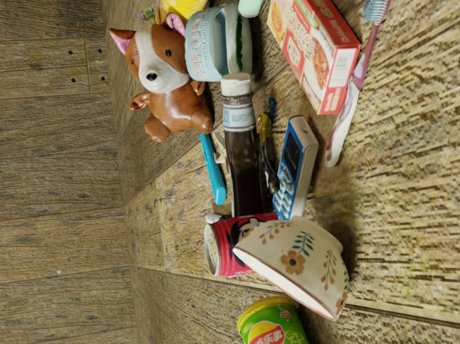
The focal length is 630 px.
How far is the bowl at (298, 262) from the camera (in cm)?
58.7
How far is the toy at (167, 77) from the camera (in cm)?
100.3
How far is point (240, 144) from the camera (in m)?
0.742
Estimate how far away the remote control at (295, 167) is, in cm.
66.0
